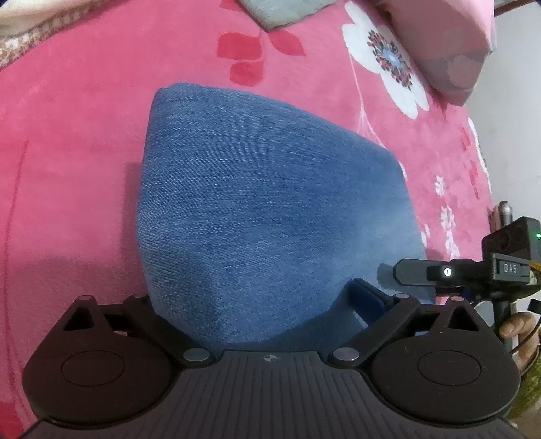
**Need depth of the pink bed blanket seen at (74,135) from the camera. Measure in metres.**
I'd say 0.116 m.

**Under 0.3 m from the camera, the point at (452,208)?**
No

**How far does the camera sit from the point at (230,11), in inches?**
It's roughly 7.6 in from the lens.

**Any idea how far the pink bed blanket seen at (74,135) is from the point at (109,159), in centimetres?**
I get 3.2 cm.

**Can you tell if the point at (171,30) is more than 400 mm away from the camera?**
No

